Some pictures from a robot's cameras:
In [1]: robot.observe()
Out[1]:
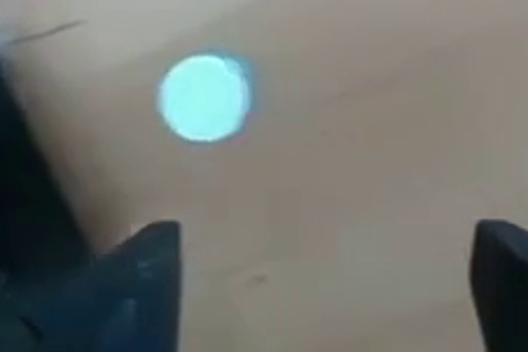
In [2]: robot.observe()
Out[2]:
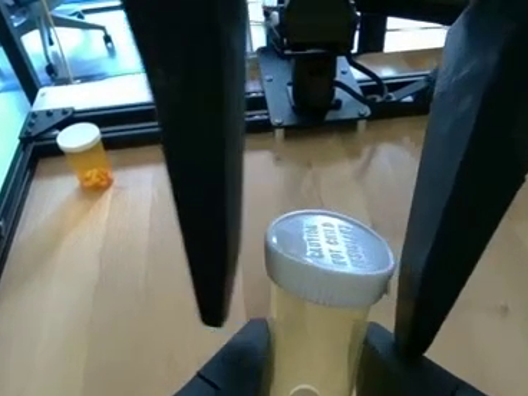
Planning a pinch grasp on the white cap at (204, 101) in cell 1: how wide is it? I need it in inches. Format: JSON {"value_in": 1.2}
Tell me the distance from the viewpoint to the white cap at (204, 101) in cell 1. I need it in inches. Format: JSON {"value_in": 9.3}
